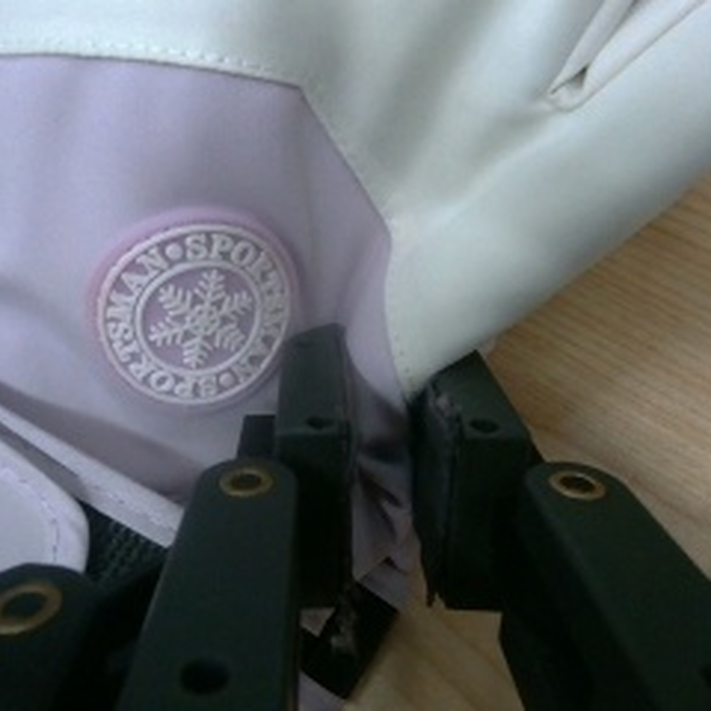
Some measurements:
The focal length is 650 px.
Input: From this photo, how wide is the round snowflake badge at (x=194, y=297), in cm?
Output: About 2.5 centimetres across.
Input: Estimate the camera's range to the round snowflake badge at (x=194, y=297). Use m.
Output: Depth: 0.083 metres.
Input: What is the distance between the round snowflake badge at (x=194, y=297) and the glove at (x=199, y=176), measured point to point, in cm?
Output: The distance is about 1.5 centimetres.
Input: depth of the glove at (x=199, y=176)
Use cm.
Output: Looks like 7.9 centimetres.
